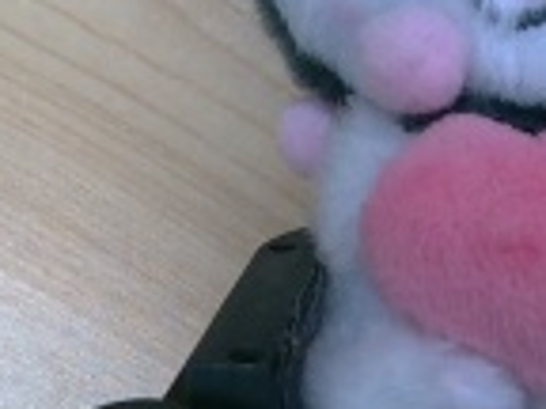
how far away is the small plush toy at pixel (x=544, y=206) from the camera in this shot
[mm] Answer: I'd say 69 mm.
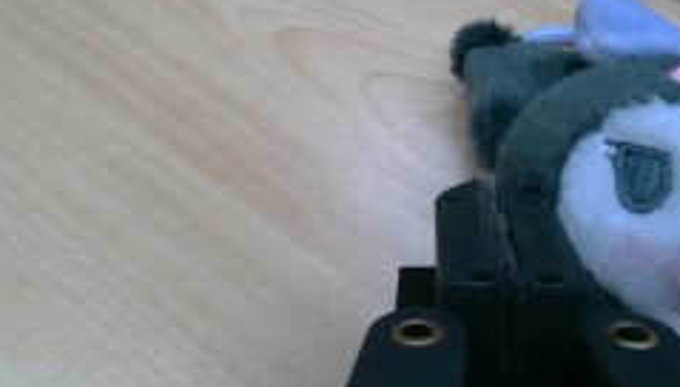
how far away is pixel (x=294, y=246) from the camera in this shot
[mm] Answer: I'd say 136 mm.
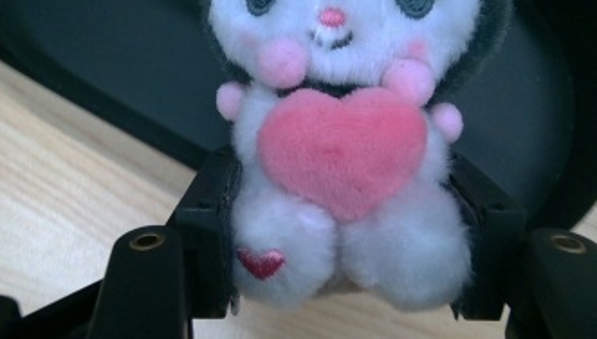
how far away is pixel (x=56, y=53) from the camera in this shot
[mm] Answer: I'd say 174 mm.
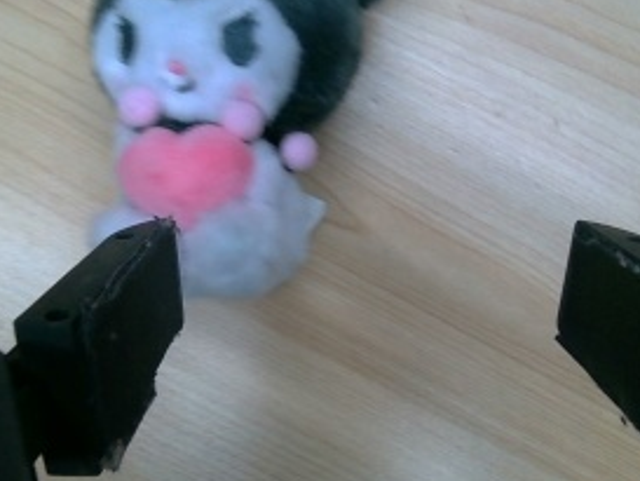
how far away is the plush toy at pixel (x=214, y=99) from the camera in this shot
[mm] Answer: I'd say 122 mm.
